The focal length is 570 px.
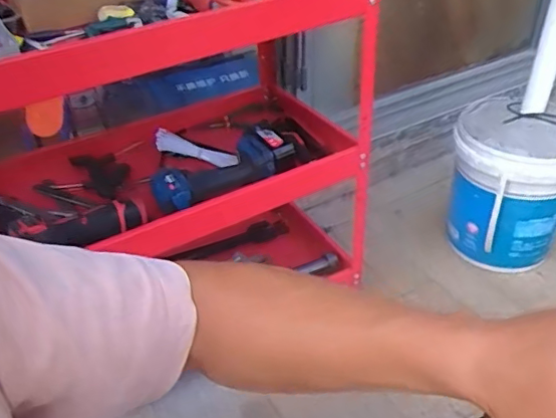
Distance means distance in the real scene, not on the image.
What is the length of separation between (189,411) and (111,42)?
0.682 meters

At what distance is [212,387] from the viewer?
1.072 m

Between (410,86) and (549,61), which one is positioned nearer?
(549,61)

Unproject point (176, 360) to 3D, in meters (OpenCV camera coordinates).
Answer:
(-0.063, 0.093, 0.348)

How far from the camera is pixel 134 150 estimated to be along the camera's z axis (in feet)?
3.668

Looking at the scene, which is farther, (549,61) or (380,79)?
(380,79)

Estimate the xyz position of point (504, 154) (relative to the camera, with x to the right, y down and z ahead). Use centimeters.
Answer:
(45.2, -10.9, 113.0)

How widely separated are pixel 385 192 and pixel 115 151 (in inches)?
29.88

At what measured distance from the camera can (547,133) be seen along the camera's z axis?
1.160 m

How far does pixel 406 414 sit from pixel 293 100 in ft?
2.219

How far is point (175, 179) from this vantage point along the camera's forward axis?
3.011 ft

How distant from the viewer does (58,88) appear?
0.648 metres

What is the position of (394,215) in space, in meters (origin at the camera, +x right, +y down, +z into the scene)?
(0.321, 0.018, 1.551)

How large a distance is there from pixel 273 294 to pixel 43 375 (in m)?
0.133

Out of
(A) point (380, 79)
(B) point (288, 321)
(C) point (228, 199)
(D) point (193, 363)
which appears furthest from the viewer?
(A) point (380, 79)

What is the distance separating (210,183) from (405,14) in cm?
87.3

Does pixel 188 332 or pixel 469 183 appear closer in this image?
pixel 188 332

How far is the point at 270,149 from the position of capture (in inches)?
38.43

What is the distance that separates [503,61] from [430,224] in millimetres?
570

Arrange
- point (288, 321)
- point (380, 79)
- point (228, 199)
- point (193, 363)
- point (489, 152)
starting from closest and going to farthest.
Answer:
point (288, 321), point (193, 363), point (228, 199), point (489, 152), point (380, 79)

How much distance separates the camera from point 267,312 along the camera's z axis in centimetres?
33.9

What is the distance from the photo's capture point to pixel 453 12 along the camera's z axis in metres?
1.543

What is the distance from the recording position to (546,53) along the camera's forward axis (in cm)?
109.1
